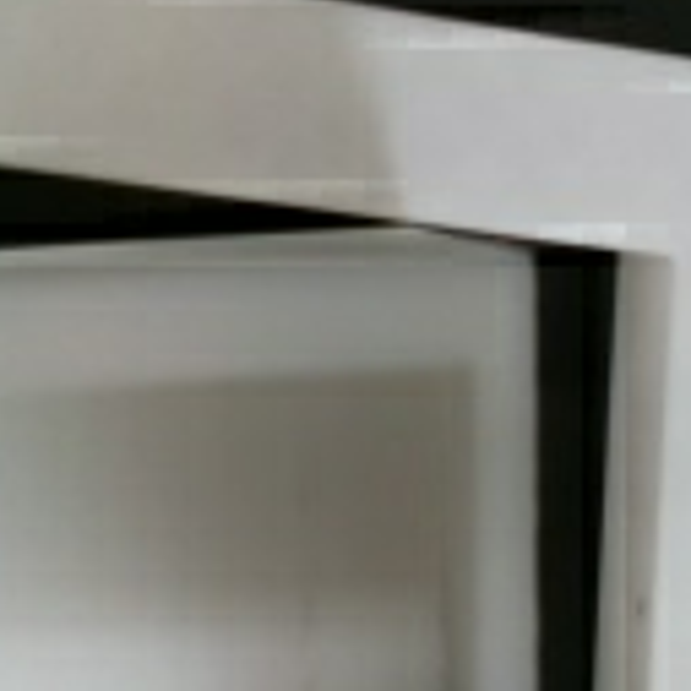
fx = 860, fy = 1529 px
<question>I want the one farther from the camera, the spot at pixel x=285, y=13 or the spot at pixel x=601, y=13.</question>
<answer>spot at pixel x=601, y=13</answer>
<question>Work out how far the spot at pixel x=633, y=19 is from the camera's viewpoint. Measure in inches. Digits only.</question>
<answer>7.1</answer>
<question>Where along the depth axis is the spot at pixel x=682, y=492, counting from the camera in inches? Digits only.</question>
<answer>6.1</answer>
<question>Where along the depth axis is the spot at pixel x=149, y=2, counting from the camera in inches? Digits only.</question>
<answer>5.8</answer>
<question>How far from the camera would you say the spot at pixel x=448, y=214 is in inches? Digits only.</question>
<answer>5.9</answer>
